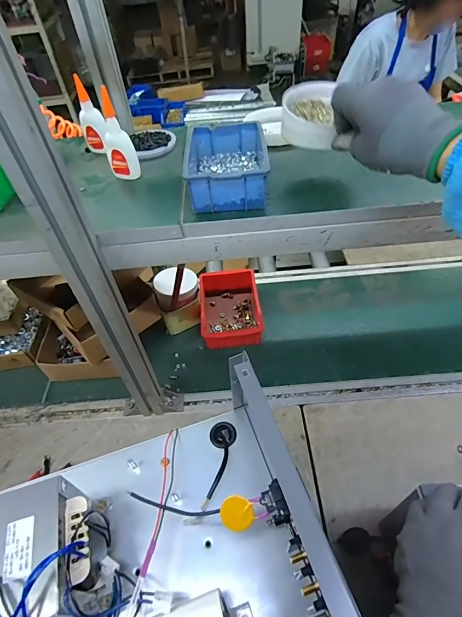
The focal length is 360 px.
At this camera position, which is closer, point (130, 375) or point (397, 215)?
point (397, 215)

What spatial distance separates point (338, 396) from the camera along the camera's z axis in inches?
27.24

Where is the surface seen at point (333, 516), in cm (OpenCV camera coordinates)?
(15.9, 32.4, 55.4)

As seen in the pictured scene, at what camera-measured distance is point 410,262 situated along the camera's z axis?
2.981 ft

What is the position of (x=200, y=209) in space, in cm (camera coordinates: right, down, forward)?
(-3.7, -12.0, 42.9)

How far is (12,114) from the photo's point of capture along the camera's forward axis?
29.2 cm

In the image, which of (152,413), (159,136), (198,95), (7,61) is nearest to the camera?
(7,61)

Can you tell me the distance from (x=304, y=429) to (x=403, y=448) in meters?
0.169

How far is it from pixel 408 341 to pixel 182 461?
22.47 inches

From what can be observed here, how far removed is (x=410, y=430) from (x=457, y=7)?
118.5 centimetres

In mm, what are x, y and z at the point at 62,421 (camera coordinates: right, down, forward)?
(-331, 220, 697)

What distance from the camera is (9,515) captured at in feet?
0.953

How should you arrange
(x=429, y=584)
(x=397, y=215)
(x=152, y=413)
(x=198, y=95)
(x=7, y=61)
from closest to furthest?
(x=429, y=584), (x=7, y=61), (x=397, y=215), (x=152, y=413), (x=198, y=95)

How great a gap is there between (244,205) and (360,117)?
153 millimetres

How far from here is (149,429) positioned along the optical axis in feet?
2.206

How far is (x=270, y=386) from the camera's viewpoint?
0.719 metres

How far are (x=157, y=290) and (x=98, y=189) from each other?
0.304 metres

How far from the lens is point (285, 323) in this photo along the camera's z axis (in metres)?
0.826

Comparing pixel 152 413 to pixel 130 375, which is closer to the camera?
pixel 130 375

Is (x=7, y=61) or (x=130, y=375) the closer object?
(x=7, y=61)

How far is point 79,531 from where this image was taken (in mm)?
293

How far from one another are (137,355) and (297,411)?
0.319 m

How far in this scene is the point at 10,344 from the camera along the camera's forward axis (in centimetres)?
76.5
